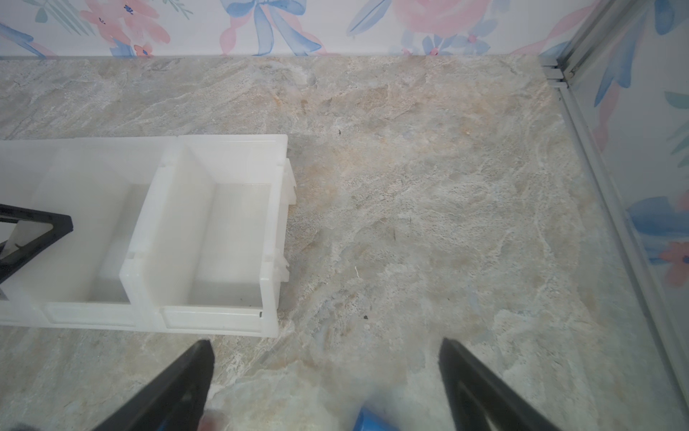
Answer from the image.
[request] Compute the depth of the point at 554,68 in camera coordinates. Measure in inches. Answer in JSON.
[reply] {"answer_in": 15.8}
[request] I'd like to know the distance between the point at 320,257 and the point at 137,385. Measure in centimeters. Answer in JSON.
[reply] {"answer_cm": 21.6}
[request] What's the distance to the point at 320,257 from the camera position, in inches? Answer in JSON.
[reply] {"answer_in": 11.0}
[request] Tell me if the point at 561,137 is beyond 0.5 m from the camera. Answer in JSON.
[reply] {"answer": false}
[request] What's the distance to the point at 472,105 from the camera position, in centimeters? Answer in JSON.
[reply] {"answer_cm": 35.5}
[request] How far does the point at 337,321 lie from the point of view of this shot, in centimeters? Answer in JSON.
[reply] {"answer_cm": 25.1}
